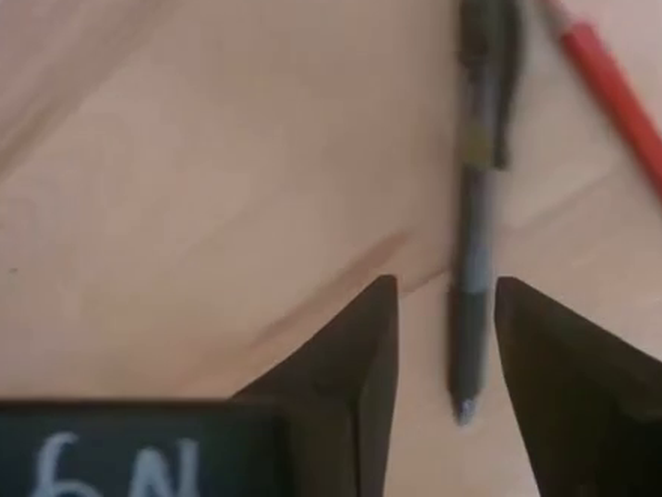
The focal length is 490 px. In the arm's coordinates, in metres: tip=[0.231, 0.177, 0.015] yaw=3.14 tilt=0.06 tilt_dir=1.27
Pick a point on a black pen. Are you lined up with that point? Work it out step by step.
Black pen: pixel (491, 24)
Where the gripper would land: (430, 248)
Offset right in the image ≈ 0.011 m
Offset up in the image ≈ 0.057 m
Image right, in the arm's axes = (cos(yaw), sin(yaw)) = (cos(3.14), sin(3.14)) = (-1.000, 0.002)
Image up, in the arm's axes = (-sin(yaw), cos(yaw)) = (-0.002, -1.000)
Move = offset right · image right + offset up · image up = 0.011 · (-1.000, 0.002) + 0.057 · (-0.002, -1.000) = (-0.011, -0.057) m
New position = tip + move = (0.231, 0.177) + (-0.011, -0.057) = (0.220, 0.120) m
Distance to move = √((-0.011)² + (-0.057)²) = 0.058 m
Lined up (within 0.02 m)? 0.058 ≥ 0.02, so no
